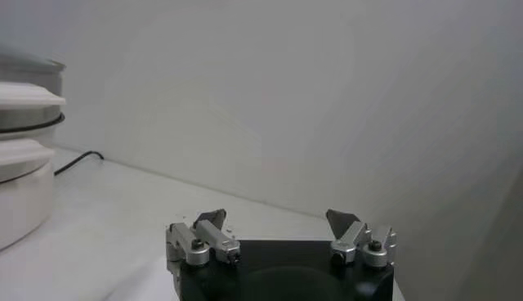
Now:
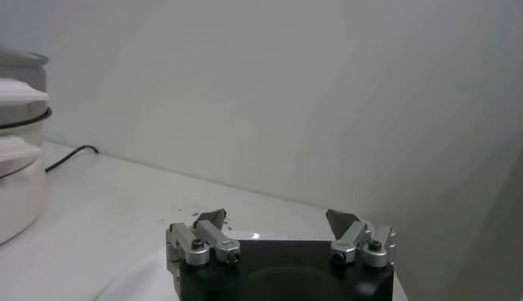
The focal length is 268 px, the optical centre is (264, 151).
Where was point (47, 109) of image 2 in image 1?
[60, 114]
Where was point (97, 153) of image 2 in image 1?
[102, 159]
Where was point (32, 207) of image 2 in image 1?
[40, 209]
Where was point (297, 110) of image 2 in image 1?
[301, 121]
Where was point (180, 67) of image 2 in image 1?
[187, 77]
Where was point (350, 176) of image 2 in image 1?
[352, 187]
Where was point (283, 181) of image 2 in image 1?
[285, 192]
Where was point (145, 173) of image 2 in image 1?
[150, 180]
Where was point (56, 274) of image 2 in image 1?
[61, 276]
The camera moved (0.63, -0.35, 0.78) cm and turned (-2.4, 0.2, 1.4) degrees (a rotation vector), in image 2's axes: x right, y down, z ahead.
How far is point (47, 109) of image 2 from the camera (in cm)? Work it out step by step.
Same point in image 1: (60, 114)
Lens distortion: small
With the camera's turn undone = (60, 114) rotated by (2.4, -0.2, -1.4) degrees = (56, 107)
Parallax in x = 56 − 47 = 9 px, too small to triangulate
Depth ≈ 36.8 cm
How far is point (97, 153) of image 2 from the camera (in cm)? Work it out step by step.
Same point in image 1: (102, 159)
Lens distortion: small
With the camera's turn undone = (102, 159) rotated by (2.4, -0.2, -1.4) degrees = (101, 152)
Parallax in x = 101 − 97 = 4 px, too small to triangulate
Depth ≈ 65.6 cm
